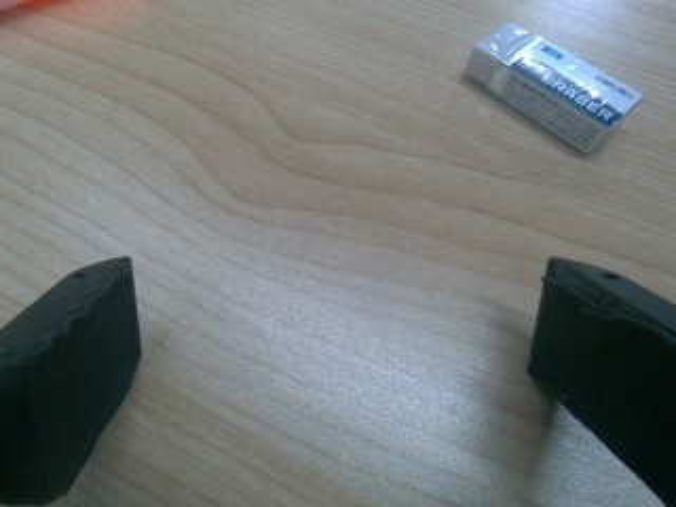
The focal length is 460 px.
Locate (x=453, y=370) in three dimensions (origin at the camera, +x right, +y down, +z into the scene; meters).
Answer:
(0.024, 0.025, 0.101)

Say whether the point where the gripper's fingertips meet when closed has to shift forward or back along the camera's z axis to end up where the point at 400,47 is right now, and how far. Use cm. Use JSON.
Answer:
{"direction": "forward", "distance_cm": 3.6}

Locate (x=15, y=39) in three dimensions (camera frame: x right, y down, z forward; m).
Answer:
(-0.105, -0.070, 0.140)

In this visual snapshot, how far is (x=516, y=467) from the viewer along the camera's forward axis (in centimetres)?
9.3

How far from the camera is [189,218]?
11.3cm

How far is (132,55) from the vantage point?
0.14m

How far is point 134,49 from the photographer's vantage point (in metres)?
0.14

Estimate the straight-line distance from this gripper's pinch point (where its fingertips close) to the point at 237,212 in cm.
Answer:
2.9

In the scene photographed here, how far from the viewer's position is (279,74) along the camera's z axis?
5.48 inches

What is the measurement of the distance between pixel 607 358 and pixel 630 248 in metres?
0.06

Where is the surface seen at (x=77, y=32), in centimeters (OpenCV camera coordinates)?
(-8.6, -7.3, 14.3)

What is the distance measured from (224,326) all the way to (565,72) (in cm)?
11.3

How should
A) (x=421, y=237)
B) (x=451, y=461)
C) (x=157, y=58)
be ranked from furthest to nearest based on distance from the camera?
(x=157, y=58), (x=421, y=237), (x=451, y=461)

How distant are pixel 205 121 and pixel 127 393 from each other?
7.7 cm

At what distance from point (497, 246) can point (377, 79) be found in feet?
0.21

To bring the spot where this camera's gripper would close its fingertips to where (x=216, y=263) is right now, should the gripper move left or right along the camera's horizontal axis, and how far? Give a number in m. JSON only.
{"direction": "left", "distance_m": 0.027}

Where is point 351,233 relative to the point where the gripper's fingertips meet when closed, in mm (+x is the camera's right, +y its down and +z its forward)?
(5, -11, 2)

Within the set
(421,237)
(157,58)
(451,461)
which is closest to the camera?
(451,461)

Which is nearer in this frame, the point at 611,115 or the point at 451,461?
the point at 451,461

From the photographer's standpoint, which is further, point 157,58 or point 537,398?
point 157,58

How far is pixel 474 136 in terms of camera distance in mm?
133

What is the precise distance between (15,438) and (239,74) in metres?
0.12

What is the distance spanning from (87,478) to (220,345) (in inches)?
1.41

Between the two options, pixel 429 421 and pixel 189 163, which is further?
pixel 189 163

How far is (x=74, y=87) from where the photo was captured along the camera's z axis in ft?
0.43

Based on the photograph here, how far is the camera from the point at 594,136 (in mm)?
127

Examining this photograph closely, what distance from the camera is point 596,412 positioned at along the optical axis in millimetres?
77
